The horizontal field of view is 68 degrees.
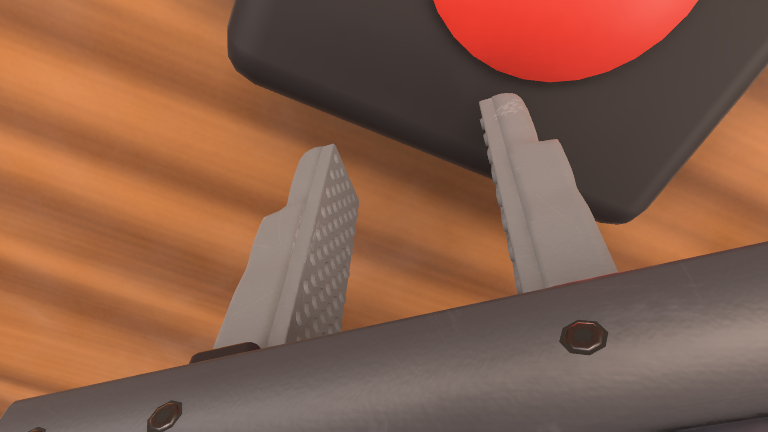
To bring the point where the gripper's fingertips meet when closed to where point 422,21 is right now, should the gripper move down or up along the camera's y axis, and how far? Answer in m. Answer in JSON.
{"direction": "up", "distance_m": 0.032}

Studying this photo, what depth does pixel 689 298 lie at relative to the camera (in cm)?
5.9

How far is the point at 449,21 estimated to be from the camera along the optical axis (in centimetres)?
14.1

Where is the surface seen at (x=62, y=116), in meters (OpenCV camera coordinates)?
(-0.121, -0.038, 0.217)

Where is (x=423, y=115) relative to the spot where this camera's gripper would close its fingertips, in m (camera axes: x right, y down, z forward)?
(0.002, -0.011, 0.004)

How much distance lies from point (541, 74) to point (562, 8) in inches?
0.75

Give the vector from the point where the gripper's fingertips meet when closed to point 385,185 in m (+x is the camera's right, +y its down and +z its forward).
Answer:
(-0.008, 0.005, 0.076)

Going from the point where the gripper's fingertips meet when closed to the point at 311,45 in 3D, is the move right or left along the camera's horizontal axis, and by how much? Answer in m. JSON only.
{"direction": "left", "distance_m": 0.027}

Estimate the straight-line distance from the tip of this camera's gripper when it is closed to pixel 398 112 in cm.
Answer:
1.3

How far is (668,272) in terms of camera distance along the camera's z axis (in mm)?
63

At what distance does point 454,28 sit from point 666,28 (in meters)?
0.052

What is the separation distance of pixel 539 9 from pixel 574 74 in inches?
0.89

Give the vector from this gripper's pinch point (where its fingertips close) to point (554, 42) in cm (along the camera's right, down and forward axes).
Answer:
(3.3, -2.5, -1.6)

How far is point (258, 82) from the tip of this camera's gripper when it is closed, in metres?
0.048

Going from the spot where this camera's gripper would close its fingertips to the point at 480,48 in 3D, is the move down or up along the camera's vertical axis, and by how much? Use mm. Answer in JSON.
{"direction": "up", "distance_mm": 25}

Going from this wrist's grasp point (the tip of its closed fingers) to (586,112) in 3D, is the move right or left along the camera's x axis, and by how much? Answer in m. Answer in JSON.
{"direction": "right", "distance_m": 0.047}

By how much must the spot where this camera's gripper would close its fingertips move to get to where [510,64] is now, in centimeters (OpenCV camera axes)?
(2.4, -2.2, -0.9)

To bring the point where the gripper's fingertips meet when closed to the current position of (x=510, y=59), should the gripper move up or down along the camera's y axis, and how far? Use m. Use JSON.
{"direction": "up", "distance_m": 0.023}

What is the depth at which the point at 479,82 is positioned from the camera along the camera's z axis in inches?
6.05

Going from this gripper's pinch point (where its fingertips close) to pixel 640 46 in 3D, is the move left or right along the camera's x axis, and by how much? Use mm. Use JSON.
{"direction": "right", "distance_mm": 55}
